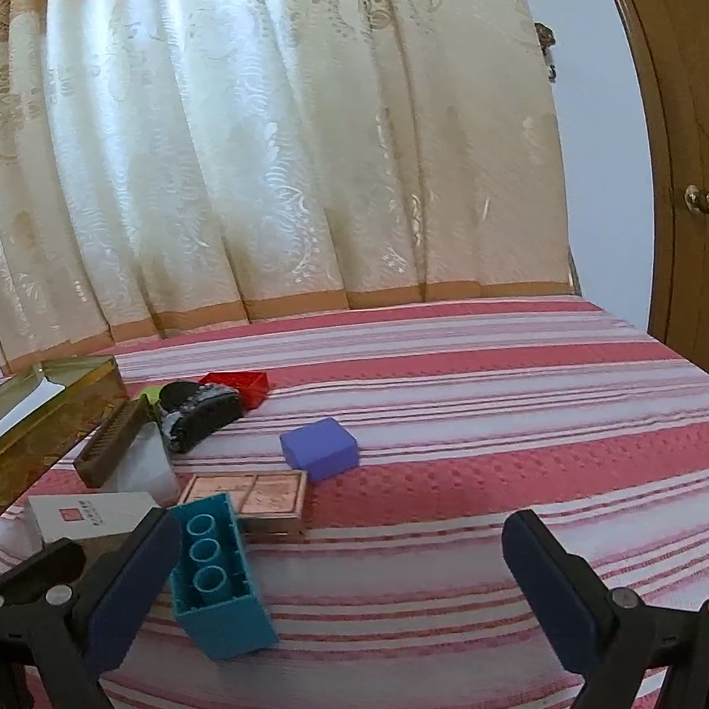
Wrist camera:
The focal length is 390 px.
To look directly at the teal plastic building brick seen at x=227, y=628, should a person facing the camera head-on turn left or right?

right

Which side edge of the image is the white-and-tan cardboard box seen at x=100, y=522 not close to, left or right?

right

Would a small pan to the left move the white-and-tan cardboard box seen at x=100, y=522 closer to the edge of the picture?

no

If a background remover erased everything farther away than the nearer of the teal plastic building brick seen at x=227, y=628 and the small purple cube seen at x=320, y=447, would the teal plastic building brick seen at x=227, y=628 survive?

yes

